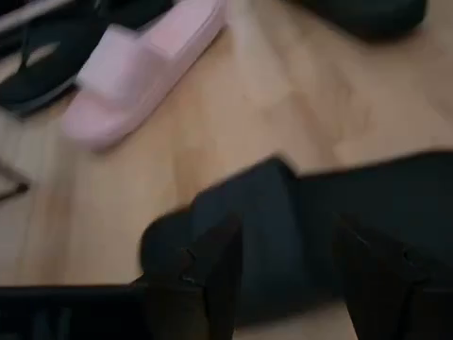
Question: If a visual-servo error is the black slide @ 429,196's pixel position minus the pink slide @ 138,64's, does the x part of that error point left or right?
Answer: right

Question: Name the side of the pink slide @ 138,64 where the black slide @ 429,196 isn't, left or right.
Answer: left

